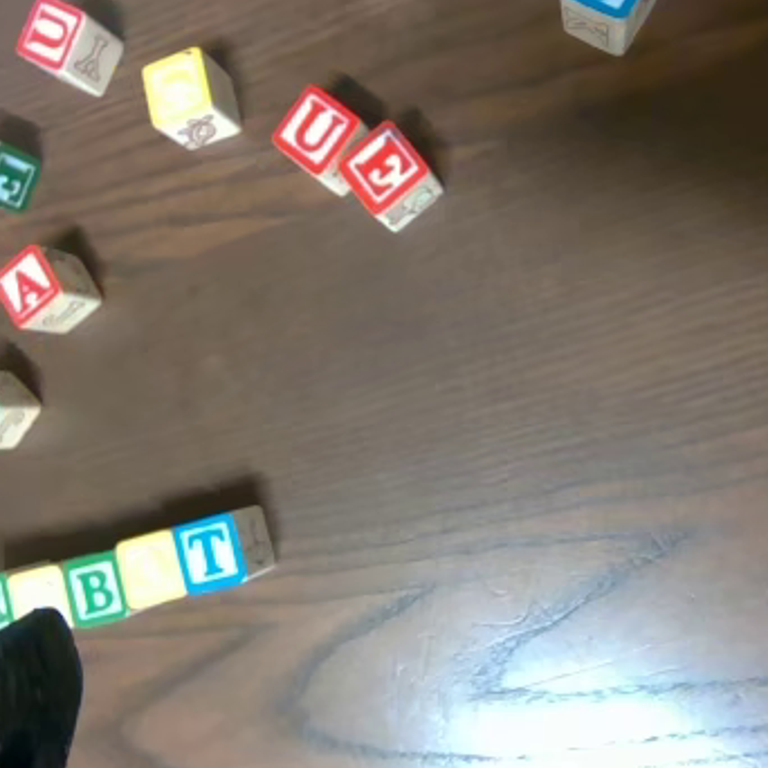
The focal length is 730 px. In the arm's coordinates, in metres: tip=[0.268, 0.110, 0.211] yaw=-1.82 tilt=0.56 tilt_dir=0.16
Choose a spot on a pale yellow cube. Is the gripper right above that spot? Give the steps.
Pale yellow cube: pixel (34, 584)
Where the gripper would land: (556, 520)
Gap right in the picture ≈ -0.233 m
Gap up in the picture ≈ -0.034 m
Picture right, in the arm's axes = (cos(yaw), sin(yaw)) = (cos(-1.82), sin(-1.82)) = (-0.247, -0.969)
Picture up, in the arm's axes = (-sin(yaw), cos(yaw)) = (0.969, -0.247)
Move = gap right × picture right + gap up × picture up = -0.233 × (-0.247, -0.969) + (-0.034) × (0.969, -0.247) = (0.025, 0.234) m
Target = tip + move = (0.268, 0.110) + (0.025, 0.234) = (0.293, 0.344) m
Length of the move = √(0.025² + 0.234²) = 0.235 m
Lined up (within 0.02 m)? 0.235 ≥ 0.02, so no
